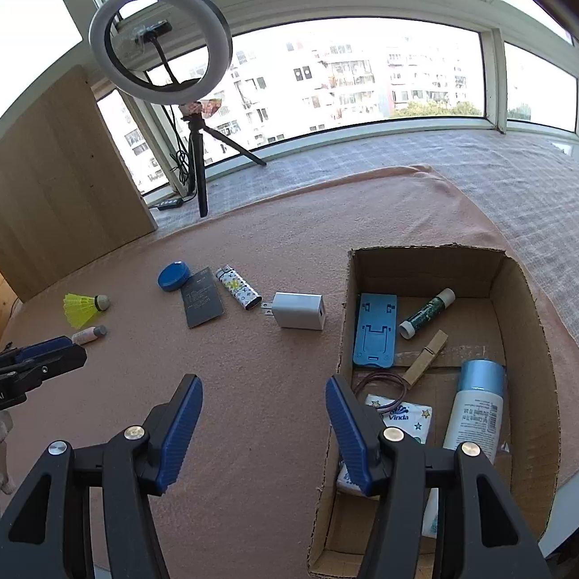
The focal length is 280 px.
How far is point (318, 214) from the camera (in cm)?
38.1
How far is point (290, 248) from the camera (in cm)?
35.6
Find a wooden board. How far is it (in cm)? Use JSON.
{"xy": [52, 200], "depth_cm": 43.7}
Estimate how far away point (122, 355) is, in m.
0.340
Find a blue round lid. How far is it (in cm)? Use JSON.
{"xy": [176, 274], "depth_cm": 37.9}
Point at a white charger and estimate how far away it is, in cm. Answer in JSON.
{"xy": [292, 310], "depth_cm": 25.8}
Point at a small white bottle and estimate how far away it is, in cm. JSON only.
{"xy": [475, 419], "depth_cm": 14.4}
